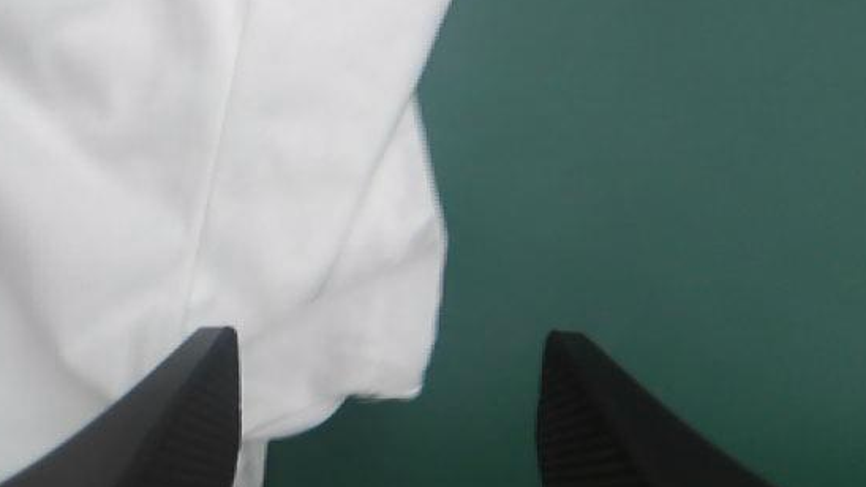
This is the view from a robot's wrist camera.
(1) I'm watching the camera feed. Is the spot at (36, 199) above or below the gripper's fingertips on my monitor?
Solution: The spot at (36, 199) appears above the gripper's fingertips in the image.
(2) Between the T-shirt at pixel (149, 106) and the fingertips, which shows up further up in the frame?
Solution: The T-shirt at pixel (149, 106) is further up in the frame.
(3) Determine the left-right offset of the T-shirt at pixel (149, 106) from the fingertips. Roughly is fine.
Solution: Roughly 8cm to the left.
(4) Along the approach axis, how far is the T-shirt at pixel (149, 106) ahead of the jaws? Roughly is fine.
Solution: It's 15cm.
